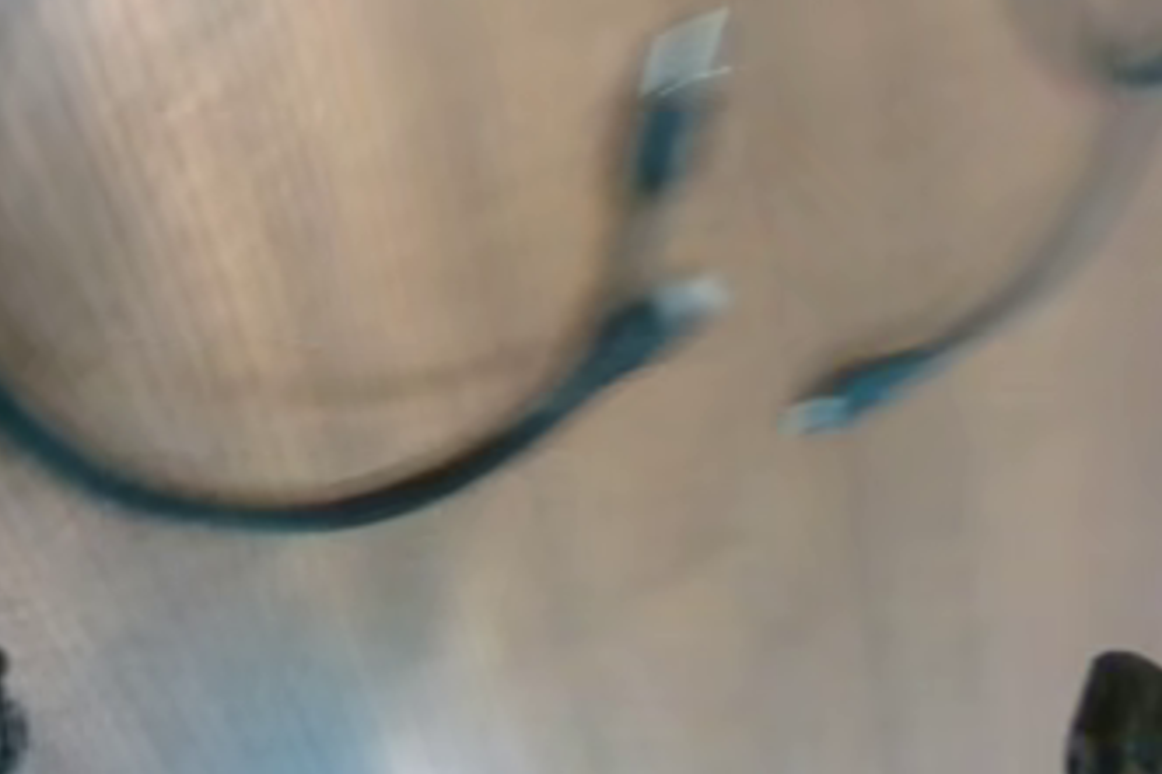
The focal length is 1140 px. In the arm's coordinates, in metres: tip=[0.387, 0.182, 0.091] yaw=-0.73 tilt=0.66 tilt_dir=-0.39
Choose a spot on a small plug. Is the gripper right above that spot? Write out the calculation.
Small plug: at (869, 383)
Spot straight below the gripper: (158, 377)
Gap right in the picture ≈ 0.174 m
Gap up in the picture ≈ -0.034 m
Picture right, in the arm's axes = (cos(yaw), sin(yaw)) = (cos(-0.73), sin(-0.73)) = (0.745, -0.667)
Picture up, in the arm's axes = (-sin(yaw), cos(yaw)) = (0.667, 0.745)
Move = gap right × picture right + gap up × picture up = 0.174 × (0.745, -0.667) + (-0.034) × (0.667, 0.745) = (0.107, -0.141) m
New position = tip + move = (0.387, 0.182) + (0.107, -0.141) = (0.494, 0.041) m
Length of the move = √(0.107² + (-0.141)²) = 0.177 m
Lined up (within 0.02 m)? 0.177 ≥ 0.02, so no
